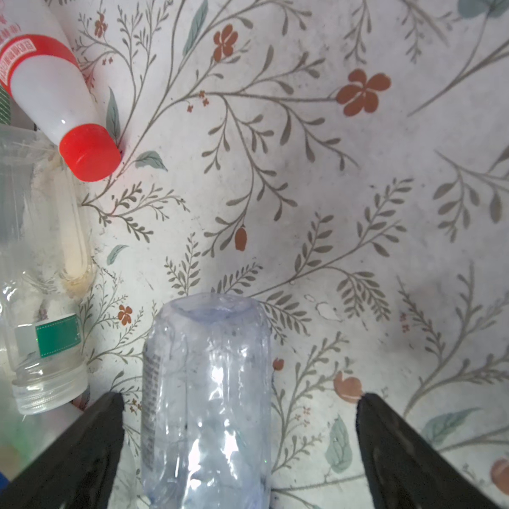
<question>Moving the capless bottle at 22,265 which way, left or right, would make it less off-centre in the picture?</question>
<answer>Right.</answer>
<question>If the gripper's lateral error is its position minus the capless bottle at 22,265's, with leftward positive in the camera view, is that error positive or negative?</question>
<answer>Negative.</answer>
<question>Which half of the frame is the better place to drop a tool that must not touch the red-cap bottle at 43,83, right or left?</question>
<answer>Right.</answer>
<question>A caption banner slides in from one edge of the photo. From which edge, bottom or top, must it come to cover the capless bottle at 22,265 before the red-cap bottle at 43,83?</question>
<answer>Bottom.</answer>
